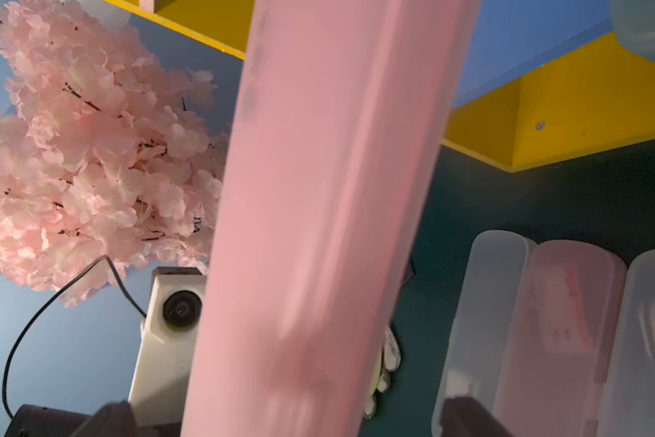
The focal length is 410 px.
> Determine the left-right offset of the pink plastic case seen at column 560, row 342 from the fingertips. Use millimetres.
231 mm to the right
> Please estimate how far the flower tree seen at column 60, row 183 lies ahead of the gripper tips along its pointing axis. Use millimetres.
Around 302 mm
> In this wrist-cam shot, is the flower tree seen at column 60, row 183 on the left or the right side of the fingers?
Left
> By how much should the gripper move forward to bring its tips level with the pink plastic case seen at column 560, row 342? Use millimetres.
Around 188 mm
